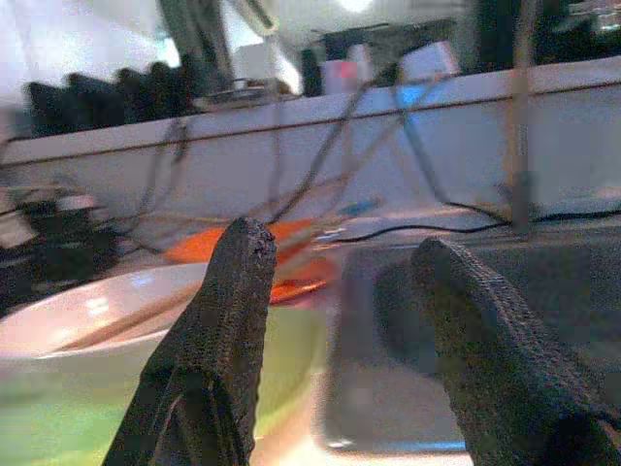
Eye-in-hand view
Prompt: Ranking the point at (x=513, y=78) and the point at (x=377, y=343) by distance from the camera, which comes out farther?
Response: the point at (x=513, y=78)

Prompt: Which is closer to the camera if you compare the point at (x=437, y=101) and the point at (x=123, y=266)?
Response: the point at (x=437, y=101)

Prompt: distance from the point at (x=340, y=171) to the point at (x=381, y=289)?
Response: roughly 22.9 cm

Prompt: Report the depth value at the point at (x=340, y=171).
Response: roughly 60.3 cm

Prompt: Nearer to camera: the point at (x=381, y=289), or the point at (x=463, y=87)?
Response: the point at (x=381, y=289)

